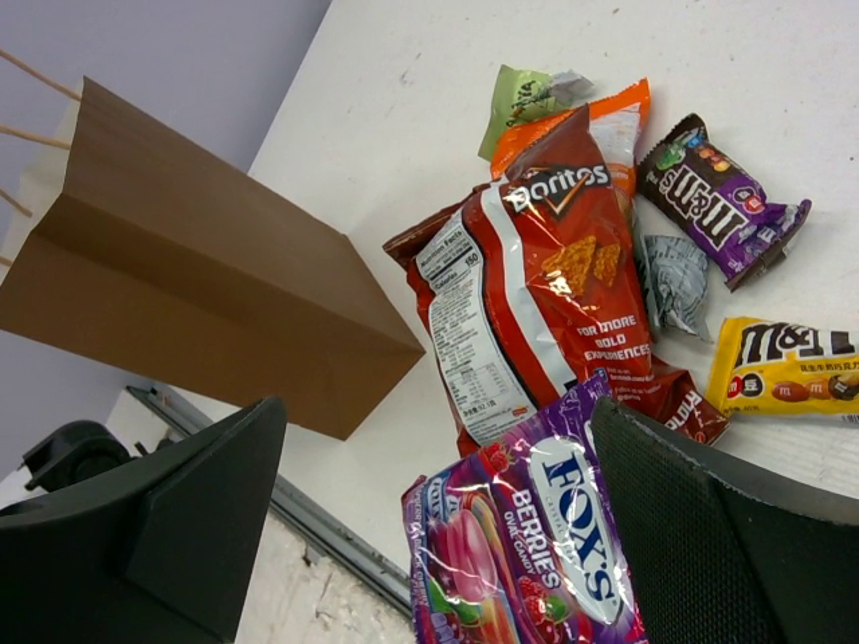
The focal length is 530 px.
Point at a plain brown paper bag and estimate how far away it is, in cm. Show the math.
Pixel: (201, 295)
Opposite edges: (50, 206), (419, 359)
Span in the image = √((419 - 50)² + (359 - 206)²) = 399 px
True span ≈ 27.0 cm
Depth = focal length · true span / span in the image = 530 · 27.0 / 399 = 35.9 cm
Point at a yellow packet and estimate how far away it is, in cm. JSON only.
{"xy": [785, 369], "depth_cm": 25.0}
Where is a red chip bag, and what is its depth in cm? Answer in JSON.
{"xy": [564, 295], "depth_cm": 29.5}
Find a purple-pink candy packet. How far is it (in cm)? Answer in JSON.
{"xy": [524, 550], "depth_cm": 29.4}
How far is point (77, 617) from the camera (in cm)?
6.6
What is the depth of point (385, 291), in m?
0.507
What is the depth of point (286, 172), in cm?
73.5
